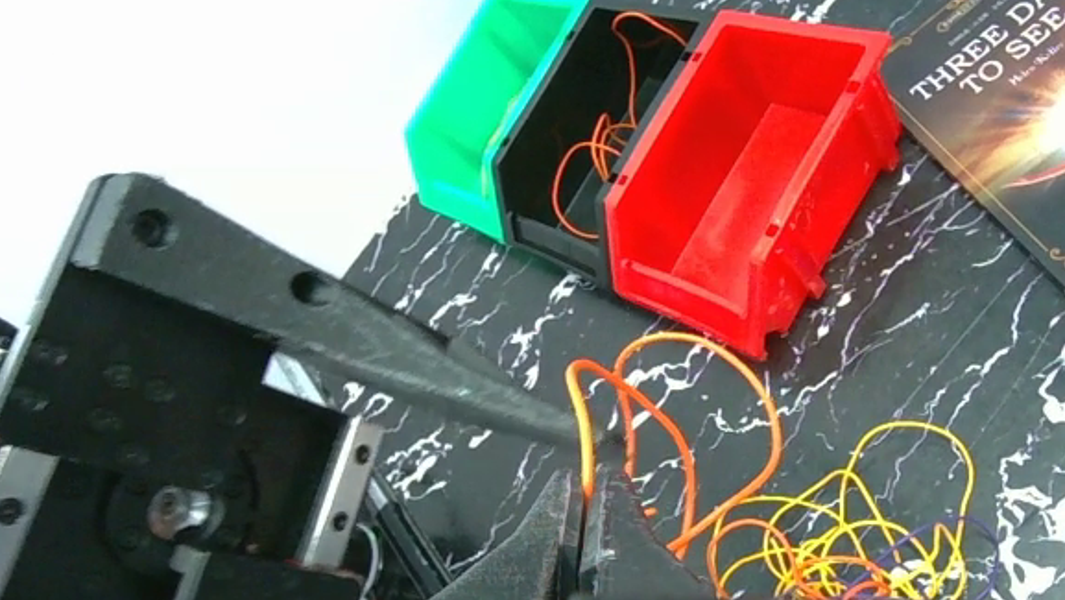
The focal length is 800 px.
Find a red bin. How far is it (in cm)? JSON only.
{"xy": [757, 159], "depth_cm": 53.3}
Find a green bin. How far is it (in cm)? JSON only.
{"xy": [517, 30], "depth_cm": 65.1}
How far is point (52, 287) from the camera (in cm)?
16.3
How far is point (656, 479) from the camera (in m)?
0.50
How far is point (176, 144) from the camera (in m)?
0.66
